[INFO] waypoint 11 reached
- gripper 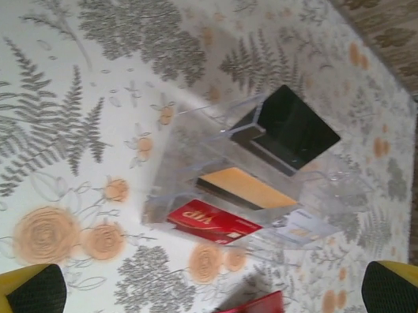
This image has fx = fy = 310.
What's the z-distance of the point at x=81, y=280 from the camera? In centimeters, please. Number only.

21.7

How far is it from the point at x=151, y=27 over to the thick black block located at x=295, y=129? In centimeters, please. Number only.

14.9

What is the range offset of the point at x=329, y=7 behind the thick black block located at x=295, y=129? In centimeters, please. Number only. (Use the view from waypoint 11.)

24.7

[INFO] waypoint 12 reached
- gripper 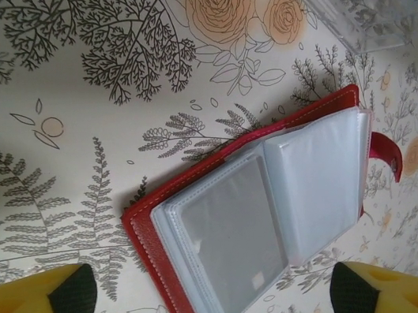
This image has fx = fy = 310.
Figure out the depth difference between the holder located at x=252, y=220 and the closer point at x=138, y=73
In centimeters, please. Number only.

4.2

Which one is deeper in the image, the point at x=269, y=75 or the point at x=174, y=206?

point at x=269, y=75

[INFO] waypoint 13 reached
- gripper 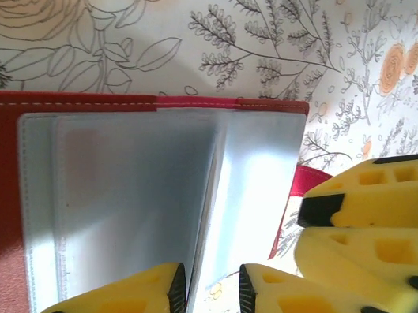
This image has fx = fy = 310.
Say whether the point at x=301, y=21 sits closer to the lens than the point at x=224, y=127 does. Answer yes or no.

no

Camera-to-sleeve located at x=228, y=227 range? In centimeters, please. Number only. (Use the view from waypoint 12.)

15.9

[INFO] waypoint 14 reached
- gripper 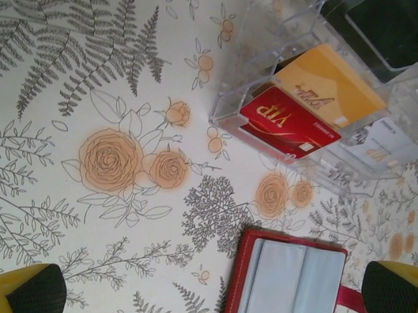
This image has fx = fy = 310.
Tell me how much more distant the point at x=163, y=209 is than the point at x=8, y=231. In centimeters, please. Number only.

5.2

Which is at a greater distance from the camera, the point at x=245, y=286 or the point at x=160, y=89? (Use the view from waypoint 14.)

point at x=245, y=286

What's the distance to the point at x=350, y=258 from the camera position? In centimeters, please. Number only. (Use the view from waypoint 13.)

8.7

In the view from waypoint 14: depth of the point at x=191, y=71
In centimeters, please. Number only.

22.2

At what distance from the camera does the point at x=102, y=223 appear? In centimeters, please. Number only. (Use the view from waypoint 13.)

11.3

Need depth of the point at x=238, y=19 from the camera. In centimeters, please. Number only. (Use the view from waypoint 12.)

14.6

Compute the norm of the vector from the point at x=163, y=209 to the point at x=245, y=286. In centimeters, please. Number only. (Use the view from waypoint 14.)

10.1

